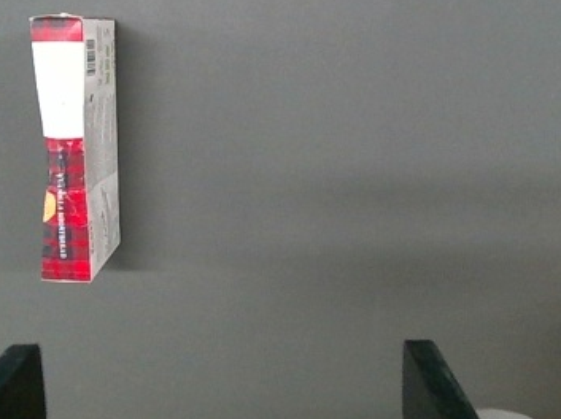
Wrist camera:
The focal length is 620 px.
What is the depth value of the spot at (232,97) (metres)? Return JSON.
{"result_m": 0.527}

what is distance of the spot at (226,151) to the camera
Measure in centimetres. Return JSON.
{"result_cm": 54.3}

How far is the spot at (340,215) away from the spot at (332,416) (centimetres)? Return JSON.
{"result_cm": 20.8}

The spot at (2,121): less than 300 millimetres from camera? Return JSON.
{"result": false}

